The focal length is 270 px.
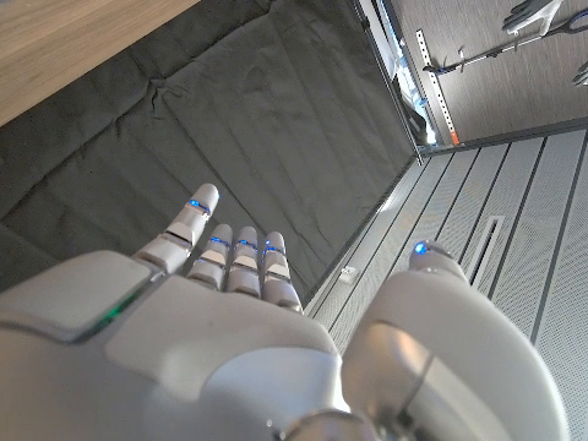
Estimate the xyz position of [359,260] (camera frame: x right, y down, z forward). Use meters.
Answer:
(0.523, 0.294, 2.140)

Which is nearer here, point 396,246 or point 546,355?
point 546,355

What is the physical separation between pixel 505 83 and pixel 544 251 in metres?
1.131

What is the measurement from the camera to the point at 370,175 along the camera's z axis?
1115 millimetres

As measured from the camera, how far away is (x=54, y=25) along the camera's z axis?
0.347 metres

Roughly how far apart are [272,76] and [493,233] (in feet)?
5.131

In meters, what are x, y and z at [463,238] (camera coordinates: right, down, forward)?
(1.087, 0.106, 1.721)

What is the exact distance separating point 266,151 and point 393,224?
1621 mm

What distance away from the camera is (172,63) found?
67.4cm

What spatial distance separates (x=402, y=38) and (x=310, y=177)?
65.52 inches

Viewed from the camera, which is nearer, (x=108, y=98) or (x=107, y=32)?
(x=107, y=32)

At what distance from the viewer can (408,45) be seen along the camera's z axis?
2.014 metres

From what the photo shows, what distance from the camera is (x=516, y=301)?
4.243ft

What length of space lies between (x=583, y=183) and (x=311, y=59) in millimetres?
1689

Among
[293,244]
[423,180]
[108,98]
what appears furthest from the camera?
[423,180]

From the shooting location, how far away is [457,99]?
2.096m

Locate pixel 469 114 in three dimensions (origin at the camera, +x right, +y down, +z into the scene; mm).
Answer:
(1371, -761, 2114)

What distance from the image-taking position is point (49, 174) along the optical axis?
559 millimetres

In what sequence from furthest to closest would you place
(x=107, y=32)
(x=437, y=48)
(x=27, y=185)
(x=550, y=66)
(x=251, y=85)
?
(x=437, y=48)
(x=550, y=66)
(x=251, y=85)
(x=27, y=185)
(x=107, y=32)

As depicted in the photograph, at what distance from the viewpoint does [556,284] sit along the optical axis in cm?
123.7

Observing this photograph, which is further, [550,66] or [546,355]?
[550,66]

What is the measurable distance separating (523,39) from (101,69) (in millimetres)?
2209

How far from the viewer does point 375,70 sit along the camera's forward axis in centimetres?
105.6
